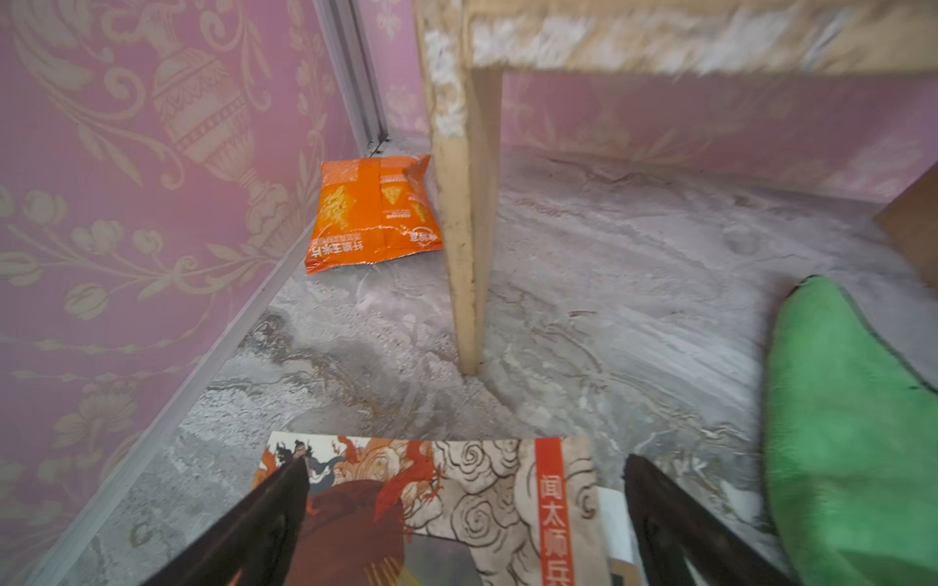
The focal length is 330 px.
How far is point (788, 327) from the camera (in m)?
0.25
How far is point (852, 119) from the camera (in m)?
0.32
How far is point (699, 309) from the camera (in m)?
0.28
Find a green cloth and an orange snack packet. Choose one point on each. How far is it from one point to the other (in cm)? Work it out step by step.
Green cloth: at (853, 431), depth ≈ 20.9 cm
Orange snack packet: at (370, 213), depth ≈ 30.6 cm
Gap in the image plane ≈ 36.9 cm
Depth gap = 30.6 − 20.9 = 9.7 cm
Total distance = √(gap in the image plane² + depth gap²) = √(36.9² + 9.7²) = 38.2 cm
